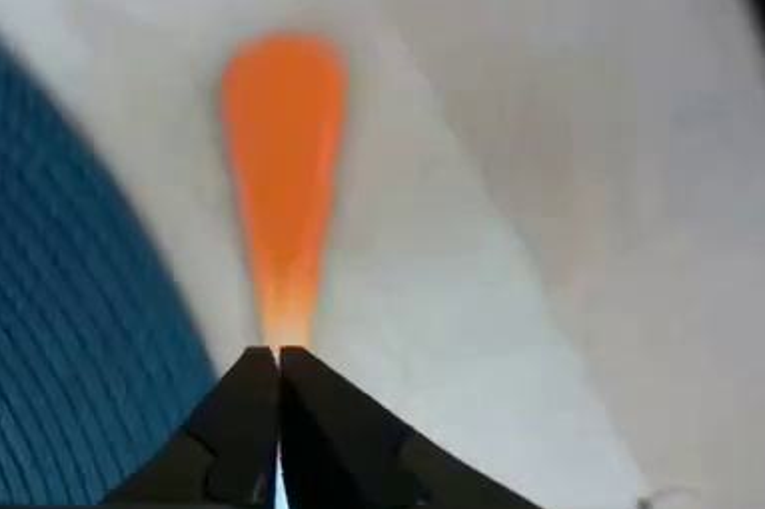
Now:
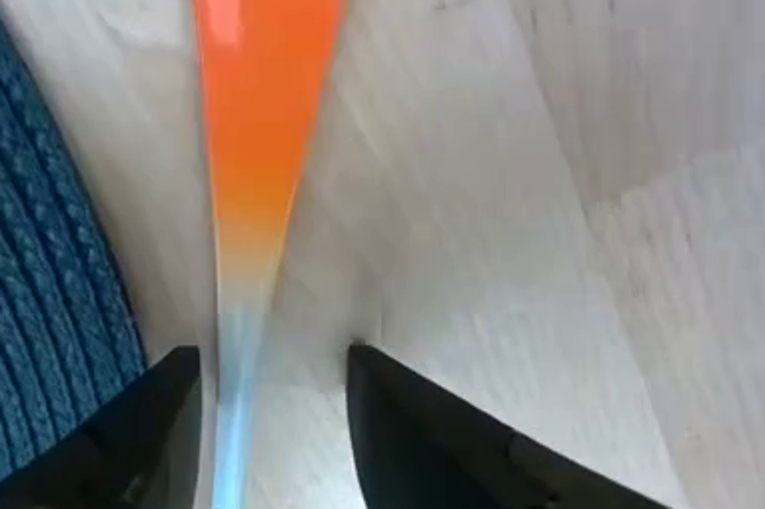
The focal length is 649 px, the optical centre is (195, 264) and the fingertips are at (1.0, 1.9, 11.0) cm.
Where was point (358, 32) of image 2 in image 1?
[347, 192]
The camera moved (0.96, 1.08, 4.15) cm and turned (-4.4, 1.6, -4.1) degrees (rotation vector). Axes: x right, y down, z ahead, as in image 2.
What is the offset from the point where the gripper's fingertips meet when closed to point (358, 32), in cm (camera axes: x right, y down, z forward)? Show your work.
Match in image 1: (347, 192)
Lens distortion: small
Corrected for the turn = (347, 192) rotated by (4.4, -1.6, 4.1) degrees = (336, 152)
Parallax in y = 152 - 32 = 120 px
Pixels from centre = 152 - 264 = -112 px
Depth = (focal length · move down - pixels from centre · move ahead) / parallax = (649 · 1.08 - (-112) · 4.15) / 120 = (700.92 - (-464.8)) / 120 = 1165.72 / 120 = 9.7 cm
Right of the camera = (x - centre x) · depth / focal length = (358 - 195) · 9.7 / 649 = 2.4 cm
Down from the camera = (y - centre y) · depth / focal length = (32 - 264) · 9.7 / 649 = -3.5 cm
From the fingertips = (right, down, depth) - fingertips = (2.4, -3.5, 9.7) - (1.0, 1.9, 11.0) = (1.4, -5.4, -1.3) cm
Would closing now pinch that exact spot? no
